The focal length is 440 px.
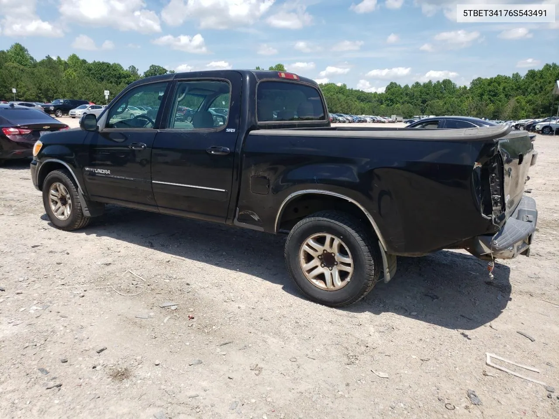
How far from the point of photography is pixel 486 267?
483cm

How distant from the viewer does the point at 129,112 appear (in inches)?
200

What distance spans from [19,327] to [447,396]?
3137 mm

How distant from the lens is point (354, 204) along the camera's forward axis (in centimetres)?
362

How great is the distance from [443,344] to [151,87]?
12.8ft

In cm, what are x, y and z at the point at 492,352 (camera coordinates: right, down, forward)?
(155, 104, 318)

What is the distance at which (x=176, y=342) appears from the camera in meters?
3.23

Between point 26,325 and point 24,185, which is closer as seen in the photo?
point 26,325

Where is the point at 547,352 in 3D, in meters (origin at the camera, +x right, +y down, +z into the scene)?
(1.95, 1.04, 3.18)

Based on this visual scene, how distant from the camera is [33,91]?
192 feet

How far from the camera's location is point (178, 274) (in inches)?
177

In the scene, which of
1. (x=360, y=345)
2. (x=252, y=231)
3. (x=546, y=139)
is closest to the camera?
(x=360, y=345)

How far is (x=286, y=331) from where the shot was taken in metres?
3.43

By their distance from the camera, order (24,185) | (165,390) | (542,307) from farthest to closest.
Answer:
1. (24,185)
2. (542,307)
3. (165,390)

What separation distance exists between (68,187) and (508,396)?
5.22 metres

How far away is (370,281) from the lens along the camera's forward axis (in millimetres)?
3562

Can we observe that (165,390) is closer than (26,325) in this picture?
Yes

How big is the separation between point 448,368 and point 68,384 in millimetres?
2487

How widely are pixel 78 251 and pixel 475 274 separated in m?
4.43

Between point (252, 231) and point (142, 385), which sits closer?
point (142, 385)

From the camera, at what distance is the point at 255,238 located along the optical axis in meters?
5.71

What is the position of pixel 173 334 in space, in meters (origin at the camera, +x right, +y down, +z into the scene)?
(-0.82, 0.96, 3.36)

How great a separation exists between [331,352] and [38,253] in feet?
12.0
